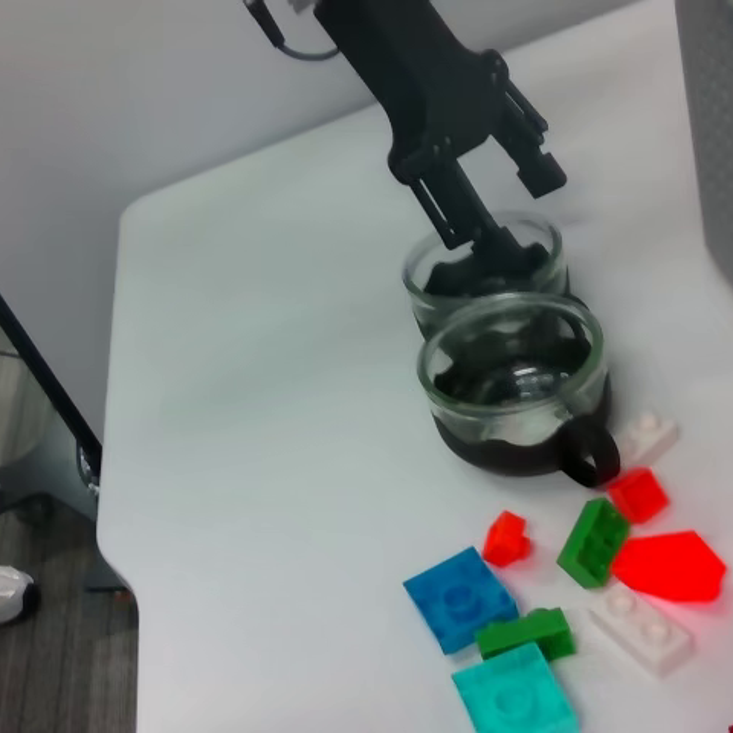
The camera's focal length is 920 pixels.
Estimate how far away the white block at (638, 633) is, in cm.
31.9
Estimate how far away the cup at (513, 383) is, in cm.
41.7
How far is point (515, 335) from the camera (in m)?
0.412
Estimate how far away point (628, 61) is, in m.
0.635
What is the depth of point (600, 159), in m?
0.558
